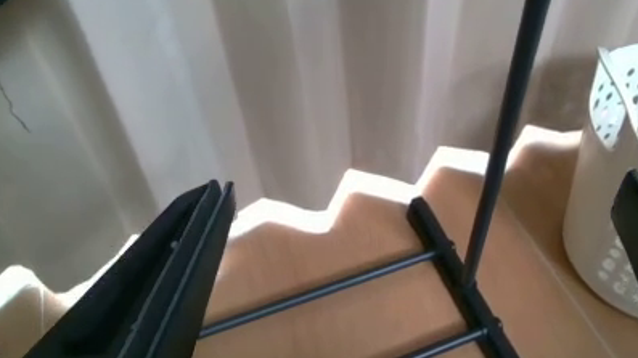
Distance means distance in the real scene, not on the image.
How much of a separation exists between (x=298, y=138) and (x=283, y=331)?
307 millimetres

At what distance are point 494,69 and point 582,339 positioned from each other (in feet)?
1.569

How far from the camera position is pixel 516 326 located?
2.657 feet

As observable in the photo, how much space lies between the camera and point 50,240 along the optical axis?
0.823m

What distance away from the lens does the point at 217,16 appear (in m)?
0.712

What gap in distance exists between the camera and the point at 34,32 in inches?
23.95

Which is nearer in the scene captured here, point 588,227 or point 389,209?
point 588,227

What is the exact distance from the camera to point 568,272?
2.857 ft

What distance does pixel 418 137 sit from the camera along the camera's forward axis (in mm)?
915

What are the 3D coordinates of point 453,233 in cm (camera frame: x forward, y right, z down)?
(95.2, 24.8, 9.9)

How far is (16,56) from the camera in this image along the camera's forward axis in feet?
2.084

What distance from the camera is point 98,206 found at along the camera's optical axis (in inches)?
33.14

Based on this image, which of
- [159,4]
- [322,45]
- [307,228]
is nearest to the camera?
[159,4]

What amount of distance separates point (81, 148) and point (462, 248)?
2.033 feet

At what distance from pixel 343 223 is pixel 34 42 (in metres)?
0.557

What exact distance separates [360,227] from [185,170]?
34.2cm

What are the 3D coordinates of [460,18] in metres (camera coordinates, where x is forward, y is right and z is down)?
(0.859, 0.231, -0.263)

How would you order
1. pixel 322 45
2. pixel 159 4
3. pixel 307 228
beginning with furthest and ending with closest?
1. pixel 307 228
2. pixel 322 45
3. pixel 159 4

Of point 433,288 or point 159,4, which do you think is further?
point 433,288

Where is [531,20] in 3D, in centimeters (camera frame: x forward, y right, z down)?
(47.2, 19.3, -14.6)

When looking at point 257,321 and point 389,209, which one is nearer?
point 257,321

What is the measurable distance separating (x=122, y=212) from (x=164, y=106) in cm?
24.1

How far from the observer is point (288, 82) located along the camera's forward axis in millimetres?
752
